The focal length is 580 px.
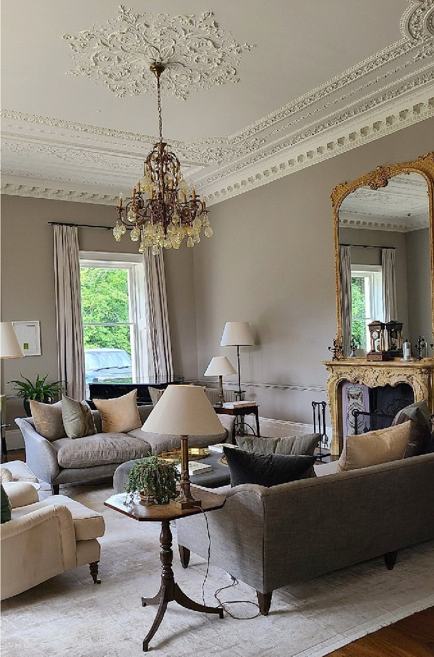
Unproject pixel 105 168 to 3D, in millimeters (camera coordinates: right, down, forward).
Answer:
(-1445, -2081, 7578)

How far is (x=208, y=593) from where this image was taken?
322 centimetres

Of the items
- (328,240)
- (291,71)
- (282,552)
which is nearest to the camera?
(282,552)

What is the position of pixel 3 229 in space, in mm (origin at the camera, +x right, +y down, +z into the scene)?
(-2832, -1317, 7754)

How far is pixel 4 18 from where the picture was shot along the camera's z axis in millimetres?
4039

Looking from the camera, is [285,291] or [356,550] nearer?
[356,550]

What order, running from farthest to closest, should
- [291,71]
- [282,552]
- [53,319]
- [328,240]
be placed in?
1. [53,319]
2. [328,240]
3. [291,71]
4. [282,552]

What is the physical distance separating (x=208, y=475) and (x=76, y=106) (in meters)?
3.69

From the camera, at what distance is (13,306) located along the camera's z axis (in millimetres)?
7809

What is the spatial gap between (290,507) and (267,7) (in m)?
3.36

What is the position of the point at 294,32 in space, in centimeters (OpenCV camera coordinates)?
(59, -225, 444)

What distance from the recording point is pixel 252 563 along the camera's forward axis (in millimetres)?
2967

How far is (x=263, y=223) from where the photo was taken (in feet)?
25.7

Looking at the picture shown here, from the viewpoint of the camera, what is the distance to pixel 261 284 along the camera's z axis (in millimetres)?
7883

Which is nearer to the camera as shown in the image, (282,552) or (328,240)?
(282,552)

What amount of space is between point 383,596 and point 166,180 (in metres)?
3.50

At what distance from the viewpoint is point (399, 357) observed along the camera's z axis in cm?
605

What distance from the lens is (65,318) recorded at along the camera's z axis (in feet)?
26.6

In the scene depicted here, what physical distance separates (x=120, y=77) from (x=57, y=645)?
4.31 metres

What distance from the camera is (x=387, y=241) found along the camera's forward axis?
6117 mm

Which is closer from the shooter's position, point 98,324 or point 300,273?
point 300,273

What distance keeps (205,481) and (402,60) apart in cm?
385

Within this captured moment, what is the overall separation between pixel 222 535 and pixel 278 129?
4.73 metres
